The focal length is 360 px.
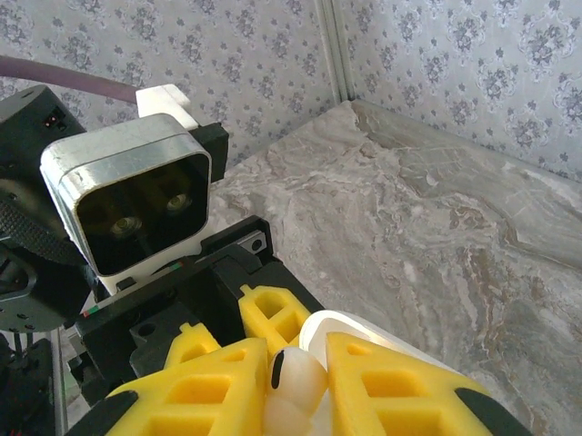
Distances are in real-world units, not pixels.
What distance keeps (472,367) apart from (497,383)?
0.082 ft

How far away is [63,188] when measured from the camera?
9.0 cm

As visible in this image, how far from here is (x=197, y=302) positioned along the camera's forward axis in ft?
0.488

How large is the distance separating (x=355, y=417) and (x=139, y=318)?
10.4 centimetres

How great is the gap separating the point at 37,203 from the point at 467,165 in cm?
57.0

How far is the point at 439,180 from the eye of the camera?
21.91 inches

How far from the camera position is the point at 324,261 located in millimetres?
504

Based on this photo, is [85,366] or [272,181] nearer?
[85,366]

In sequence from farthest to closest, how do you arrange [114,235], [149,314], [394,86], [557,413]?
[394,86]
[557,413]
[149,314]
[114,235]

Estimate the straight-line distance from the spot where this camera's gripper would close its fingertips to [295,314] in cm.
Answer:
4.1

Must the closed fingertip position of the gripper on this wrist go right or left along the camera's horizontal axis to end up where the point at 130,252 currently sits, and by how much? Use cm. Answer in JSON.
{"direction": "left", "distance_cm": 5.4}

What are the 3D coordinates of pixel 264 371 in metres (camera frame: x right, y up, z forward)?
(-0.007, -0.036, 0.084)

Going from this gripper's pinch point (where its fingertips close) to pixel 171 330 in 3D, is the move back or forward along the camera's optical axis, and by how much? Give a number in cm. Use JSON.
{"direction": "forward", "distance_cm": 3.2}

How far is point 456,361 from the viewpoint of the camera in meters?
0.364

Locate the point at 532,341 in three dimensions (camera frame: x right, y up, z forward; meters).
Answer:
(0.245, -0.125, 0.358)

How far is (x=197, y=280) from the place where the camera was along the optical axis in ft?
0.479

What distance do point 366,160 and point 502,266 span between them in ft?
0.975

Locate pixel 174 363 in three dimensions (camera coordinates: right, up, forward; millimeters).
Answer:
(-38, -47, 114)

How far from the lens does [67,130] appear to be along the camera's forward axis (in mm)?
170

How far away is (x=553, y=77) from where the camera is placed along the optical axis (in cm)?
45.7

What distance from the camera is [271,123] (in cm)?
81.0

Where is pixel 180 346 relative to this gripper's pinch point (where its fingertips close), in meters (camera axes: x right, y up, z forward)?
(-0.039, -0.008, 0.026)

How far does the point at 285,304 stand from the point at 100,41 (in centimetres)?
61.9

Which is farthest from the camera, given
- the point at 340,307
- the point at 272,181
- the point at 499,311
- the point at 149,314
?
the point at 272,181

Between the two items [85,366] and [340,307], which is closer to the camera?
[85,366]

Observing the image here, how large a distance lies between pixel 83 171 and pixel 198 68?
0.650 meters

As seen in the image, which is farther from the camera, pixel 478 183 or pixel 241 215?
pixel 241 215
